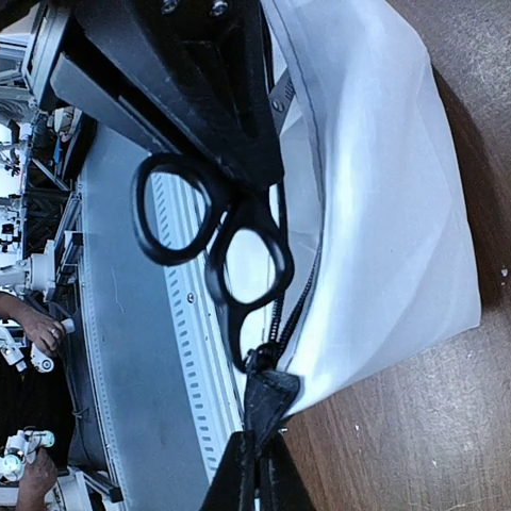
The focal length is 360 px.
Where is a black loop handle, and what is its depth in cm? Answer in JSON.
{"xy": [204, 178], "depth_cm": 9.6}
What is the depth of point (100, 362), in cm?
61.9
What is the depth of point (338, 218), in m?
0.087
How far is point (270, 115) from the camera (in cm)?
10.9
